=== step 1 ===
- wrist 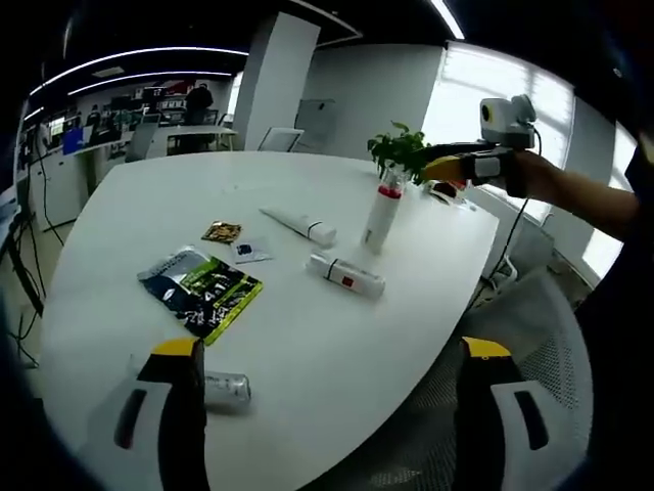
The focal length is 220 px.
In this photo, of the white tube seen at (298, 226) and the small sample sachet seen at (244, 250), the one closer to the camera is the small sample sachet.
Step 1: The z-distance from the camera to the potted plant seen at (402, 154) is ninety-five centimetres.
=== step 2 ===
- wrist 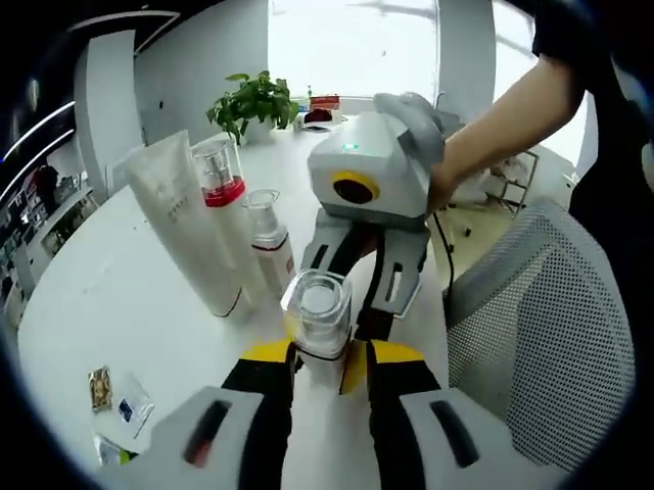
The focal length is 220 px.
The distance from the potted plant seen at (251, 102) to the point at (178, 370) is eighty-five centimetres.
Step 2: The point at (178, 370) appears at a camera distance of fifteen centimetres.
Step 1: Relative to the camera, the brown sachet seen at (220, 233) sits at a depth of thirty-six centimetres.
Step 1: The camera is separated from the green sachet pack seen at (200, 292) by twenty-three centimetres.
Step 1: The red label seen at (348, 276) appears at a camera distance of thirty-one centimetres.
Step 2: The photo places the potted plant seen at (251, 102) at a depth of sixty-five centimetres.
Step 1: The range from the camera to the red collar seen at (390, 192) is thirty-seven centimetres.
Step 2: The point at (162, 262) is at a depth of twenty-seven centimetres.
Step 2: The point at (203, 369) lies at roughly sixteen centimetres from the camera.
